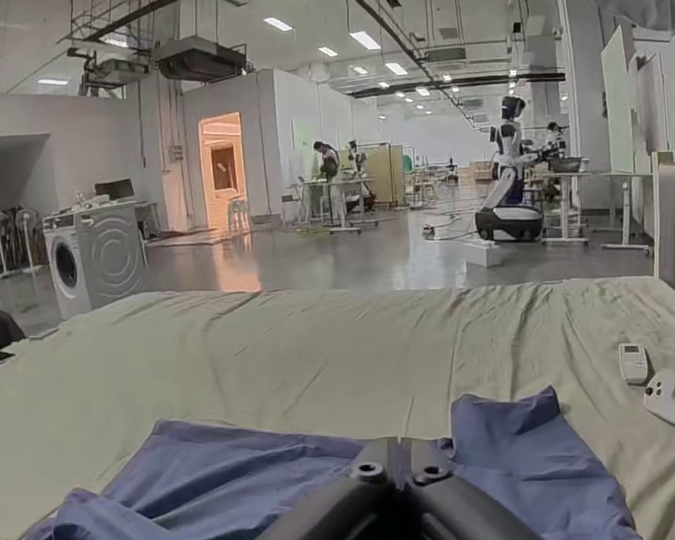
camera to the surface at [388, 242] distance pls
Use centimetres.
~507.7 centimetres.

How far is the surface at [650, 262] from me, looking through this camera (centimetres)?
~274.7 centimetres.

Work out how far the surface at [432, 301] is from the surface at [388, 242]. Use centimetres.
~398.5 centimetres.

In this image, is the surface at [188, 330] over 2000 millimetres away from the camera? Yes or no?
No.

